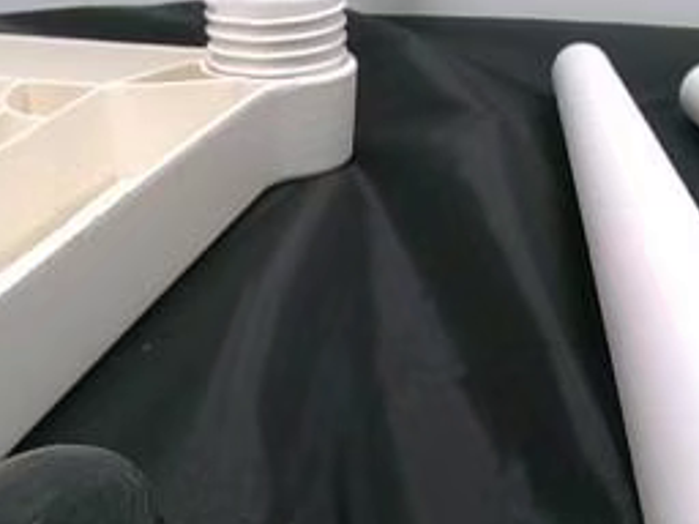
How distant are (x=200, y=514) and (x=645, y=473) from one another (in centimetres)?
8.0

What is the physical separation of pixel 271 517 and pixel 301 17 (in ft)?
0.657

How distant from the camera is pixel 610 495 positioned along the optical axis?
7.85 inches

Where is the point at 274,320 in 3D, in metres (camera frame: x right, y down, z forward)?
(-0.018, 0.015, 0.271)

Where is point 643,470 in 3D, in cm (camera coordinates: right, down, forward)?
(4.8, 3.4, 17.8)

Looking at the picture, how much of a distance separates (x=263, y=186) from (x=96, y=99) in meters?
0.056

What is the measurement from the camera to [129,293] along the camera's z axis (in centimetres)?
24.6

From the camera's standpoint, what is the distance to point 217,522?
0.651ft

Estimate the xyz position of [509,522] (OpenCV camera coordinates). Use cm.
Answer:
(2.9, 4.7, 19.4)

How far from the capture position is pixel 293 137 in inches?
14.33

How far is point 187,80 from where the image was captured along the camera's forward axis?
373 millimetres

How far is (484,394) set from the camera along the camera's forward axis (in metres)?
0.239

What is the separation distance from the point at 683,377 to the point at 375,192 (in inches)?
7.62

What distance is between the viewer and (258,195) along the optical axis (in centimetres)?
34.4

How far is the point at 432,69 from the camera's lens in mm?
489

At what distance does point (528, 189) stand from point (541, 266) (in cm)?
6.4

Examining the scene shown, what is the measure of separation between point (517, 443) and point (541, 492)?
0.060ft

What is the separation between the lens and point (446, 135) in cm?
40.8
